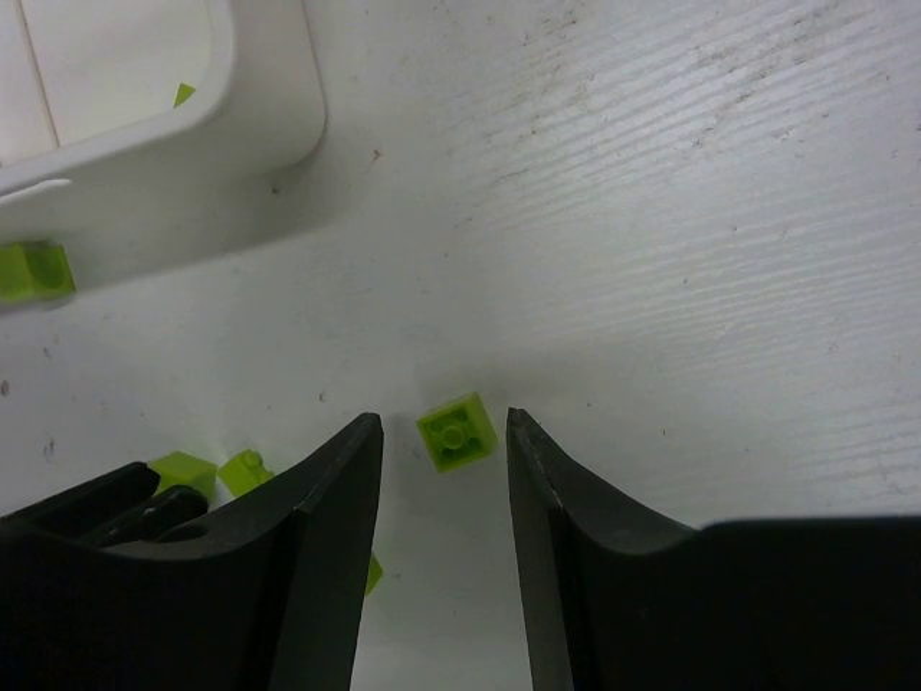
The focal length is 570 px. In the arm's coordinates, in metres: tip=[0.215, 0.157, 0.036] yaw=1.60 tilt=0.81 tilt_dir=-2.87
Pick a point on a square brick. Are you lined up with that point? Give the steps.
Square brick: at (458, 434)
Where the gripper would land, going straight down: (447, 420)
Error right in the image: about 0.003 m
Error up in the image: about -0.004 m
Image right, in the arm's axes = (cos(yaw), sin(yaw)) = (cos(1.60), sin(1.60)) = (-0.029, 1.000)
Image up, in the arm's axes = (-sin(yaw), cos(yaw)) = (-1.000, -0.029)
Move = error right * image right + error up * image up = 0.003 * (-0.029, 1.000) + (-0.004) * (-1.000, -0.029) = (0.004, 0.003) m
New position = tip + move = (0.215, 0.157) + (0.004, 0.003) = (0.219, 0.160) m
Length of the move = sqrt(0.004^2 + 0.003^2) = 0.005 m
Lined up (within 0.02 m)? 0.005 < 0.02, so yes
